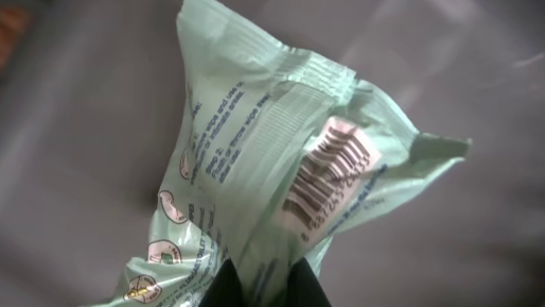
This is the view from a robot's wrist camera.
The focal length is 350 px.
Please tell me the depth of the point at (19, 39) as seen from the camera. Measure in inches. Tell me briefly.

The point at (19, 39) appears at a camera distance of 4.7 inches.

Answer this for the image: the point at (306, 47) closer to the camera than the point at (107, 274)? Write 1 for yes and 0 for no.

1

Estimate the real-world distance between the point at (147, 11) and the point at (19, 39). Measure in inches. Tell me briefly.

The point at (19, 39) lies at a distance from the point at (147, 11) of about 1.9 inches.

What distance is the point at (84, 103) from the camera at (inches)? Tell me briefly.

The point at (84, 103) sits 5.6 inches from the camera.

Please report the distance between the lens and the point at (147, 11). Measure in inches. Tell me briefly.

From the viewpoint of this photo, the point at (147, 11) is 5.3 inches away.

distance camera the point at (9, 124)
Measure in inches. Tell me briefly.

In camera coordinates, the point at (9, 124) has a depth of 5.4 inches.

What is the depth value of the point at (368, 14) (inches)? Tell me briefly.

The depth of the point at (368, 14) is 5.4 inches.

